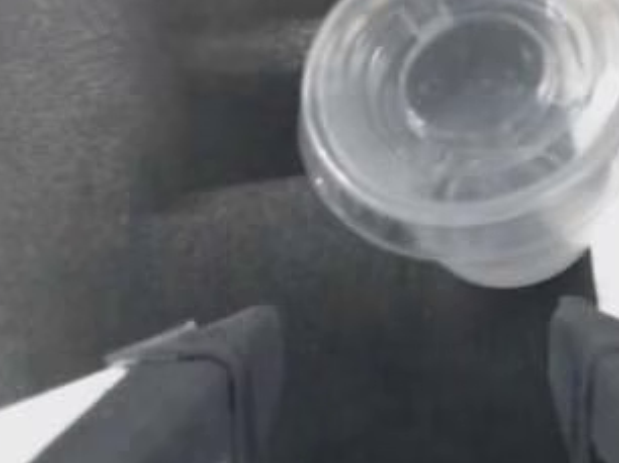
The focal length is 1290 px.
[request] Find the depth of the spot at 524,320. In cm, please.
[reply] Depth: 17.7 centimeters.
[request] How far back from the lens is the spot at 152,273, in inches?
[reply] The depth is 7.8 inches.
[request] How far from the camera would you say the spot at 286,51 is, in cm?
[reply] Roughly 21.2 centimeters from the viewpoint.
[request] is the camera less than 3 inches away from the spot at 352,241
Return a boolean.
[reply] false
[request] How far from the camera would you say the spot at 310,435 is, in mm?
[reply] 176 millimeters.
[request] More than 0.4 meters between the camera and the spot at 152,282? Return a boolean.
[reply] false
